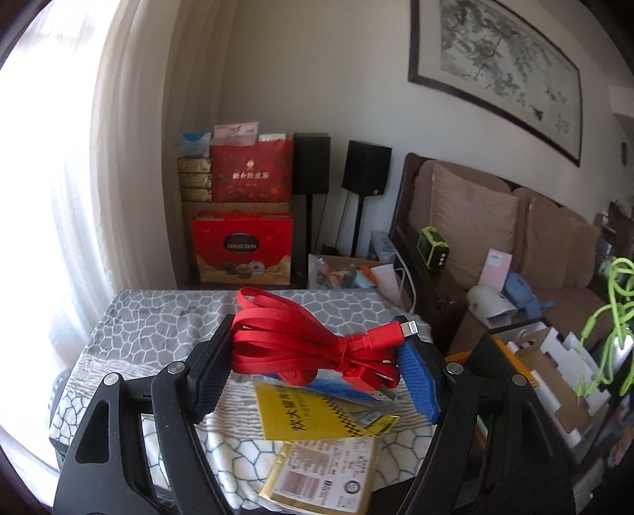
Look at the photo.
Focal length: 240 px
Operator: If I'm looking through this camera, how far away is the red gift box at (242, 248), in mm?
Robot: The red gift box at (242, 248) sits about 763 millimetres away.
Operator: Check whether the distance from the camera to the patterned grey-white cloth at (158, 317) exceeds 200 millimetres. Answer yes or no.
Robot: Yes.
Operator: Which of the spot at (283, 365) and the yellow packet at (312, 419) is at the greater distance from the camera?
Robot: The yellow packet at (312, 419) is further away.
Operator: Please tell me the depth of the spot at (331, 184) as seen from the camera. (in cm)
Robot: Close to 113.0 centimetres.
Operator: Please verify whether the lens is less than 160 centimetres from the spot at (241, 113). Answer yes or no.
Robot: Yes.
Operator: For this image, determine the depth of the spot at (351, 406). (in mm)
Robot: Approximately 235 millimetres.
